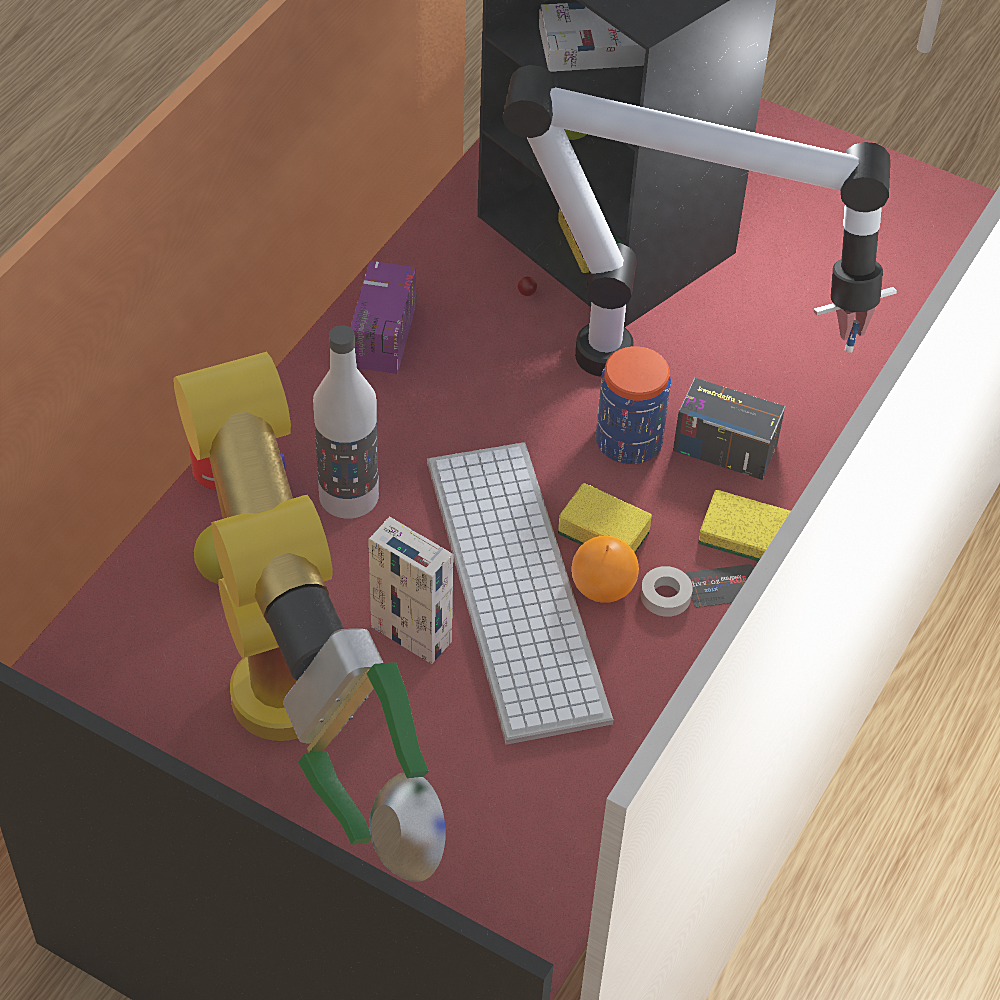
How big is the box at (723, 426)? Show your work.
Real size ≈ 13.2 cm
Edge pixels: (678, 412), (777, 444)
Size in the image = √((777 - 678)² + (444 - 412)²) = 104 px
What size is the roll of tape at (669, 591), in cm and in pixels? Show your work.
Real size ≈ 6.2 cm
Edge pixels: (641, 587), (691, 595)
Size in the image = √((691 - 641)² + (595 - 587)²) = 51 px
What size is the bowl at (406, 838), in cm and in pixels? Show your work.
Real size ≈ 9.5 cm
Edge pixels: (403, 878), (411, 778)
Size in the image = √((411 - 403)² + (878 - 778)²) = 100 px
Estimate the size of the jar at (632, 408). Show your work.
Real size ≈ 15.5 cm
Edge pixels: (627, 463), (639, 347)
Size in the image = √((639 - 627)² + (463 - 347)²) = 117 px
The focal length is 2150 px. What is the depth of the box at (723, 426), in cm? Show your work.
Distance = focal length × real size / size in the image = 2150 × 13.2 / 104 = 272.9 cm
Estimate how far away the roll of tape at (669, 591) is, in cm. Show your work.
Distance = focal length × real size / size in the image = 2150 × 6.2 / 51 = 261.4 cm
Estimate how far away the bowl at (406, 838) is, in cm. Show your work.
Distance = focal length × real size / size in the image = 2150 × 9.5 / 100 = 204.2 cm
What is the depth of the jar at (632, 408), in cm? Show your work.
Distance = focal length × real size / size in the image = 2150 × 15.5 / 117 = 284.8 cm
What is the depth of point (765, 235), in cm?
304.6
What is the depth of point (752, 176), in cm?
312.0
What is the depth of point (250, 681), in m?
2.50
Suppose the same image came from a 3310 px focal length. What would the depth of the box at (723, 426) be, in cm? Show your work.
Distance = focal length × real size / size in the image = 3310 × 13.2 / 104 = 420.1 cm
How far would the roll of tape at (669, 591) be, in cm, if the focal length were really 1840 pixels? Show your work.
Distance = focal length × real size / size in the image = 1840 × 6.2 / 51 = 223.7 cm
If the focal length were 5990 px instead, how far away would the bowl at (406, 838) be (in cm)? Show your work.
Distance = focal length × real size / size in the image = 5990 × 9.5 / 100 = 569.0 cm
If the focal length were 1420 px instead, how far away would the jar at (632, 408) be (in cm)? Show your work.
Distance = focal length × real size / size in the image = 1420 × 15.5 / 117 = 188.1 cm
